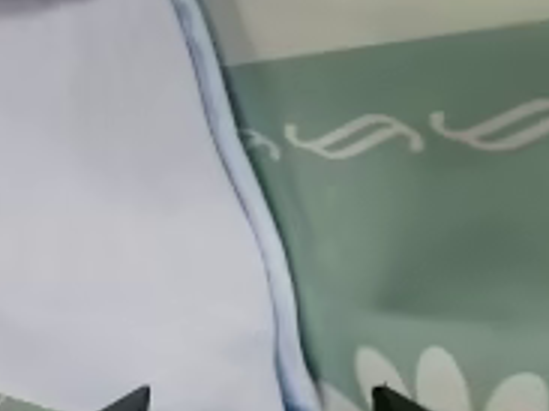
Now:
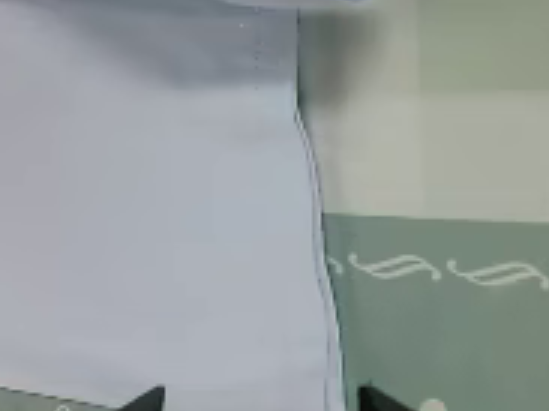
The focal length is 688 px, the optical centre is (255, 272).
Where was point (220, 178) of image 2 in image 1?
[93, 32]
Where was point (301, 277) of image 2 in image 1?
[224, 173]
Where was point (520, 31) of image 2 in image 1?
out of view
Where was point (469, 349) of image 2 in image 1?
[481, 263]
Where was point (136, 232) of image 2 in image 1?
[15, 136]
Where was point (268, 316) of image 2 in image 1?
[192, 239]
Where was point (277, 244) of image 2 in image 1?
[184, 125]
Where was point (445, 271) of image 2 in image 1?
[430, 133]
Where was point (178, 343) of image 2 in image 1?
[94, 289]
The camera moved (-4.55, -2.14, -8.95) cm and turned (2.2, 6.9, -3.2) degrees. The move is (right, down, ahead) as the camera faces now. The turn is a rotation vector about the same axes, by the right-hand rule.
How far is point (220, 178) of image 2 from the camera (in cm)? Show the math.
In image 1: (93, 32)
Lens distortion: small
Corrected for the turn = (93, 32) rotated by (-2.2, -6.9, 3.2) degrees = (19, 42)
Parallax in x = 19 − 220 = -201 px
Pixels from centre = 19 − 255 = -236 px
Depth = (focal length × move right − pixels from centre × move ahead) / parallax = (688 × (-4.55) − (-236) × (-8.95)) / (-201) = (-3130.4 − 2112.2) / (-201) = -5242.6 / (-201) = 26.1 cm
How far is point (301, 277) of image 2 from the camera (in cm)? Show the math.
In image 1: (224, 173)
Lens distortion: small
Corrected for the turn = (224, 173) rotated by (-2.2, -6.9, 3.2) degrees = (145, 195)
Parallax in x = 145 − 301 = -156 px
Pixels from centre = 145 − 255 = -110 px
Depth = (focal length × move right − pixels from centre × move ahead) / parallax = (688 × (-4.55) − (-110) × (-8.95)) / (-156) = (-3130.4 − 984.5) / (-156) = -4114.9 / (-156) = 26.4 cm
